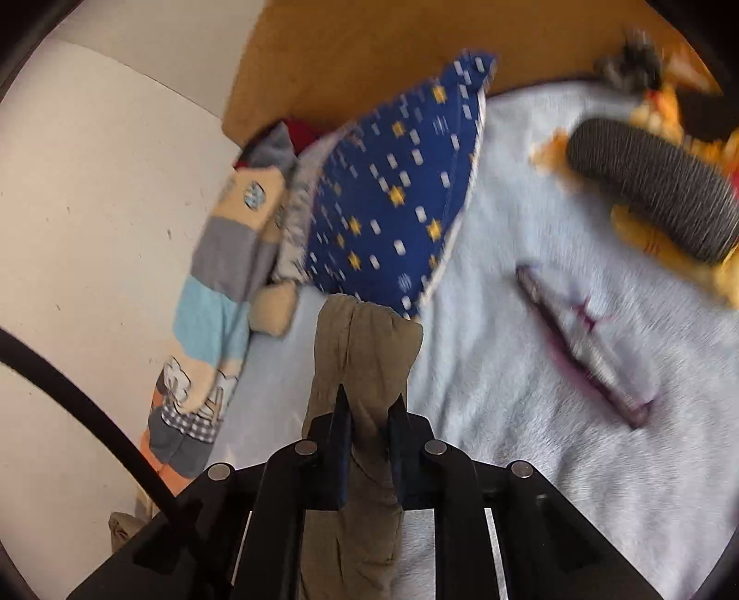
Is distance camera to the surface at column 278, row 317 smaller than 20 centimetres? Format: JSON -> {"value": false}
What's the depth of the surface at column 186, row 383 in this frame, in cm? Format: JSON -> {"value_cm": 44}
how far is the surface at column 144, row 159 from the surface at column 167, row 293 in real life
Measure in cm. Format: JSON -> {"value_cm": 50}
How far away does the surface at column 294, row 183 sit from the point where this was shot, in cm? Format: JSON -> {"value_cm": 46}
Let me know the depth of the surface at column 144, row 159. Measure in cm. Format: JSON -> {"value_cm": 64}
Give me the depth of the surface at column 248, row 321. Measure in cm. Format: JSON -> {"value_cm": 50}
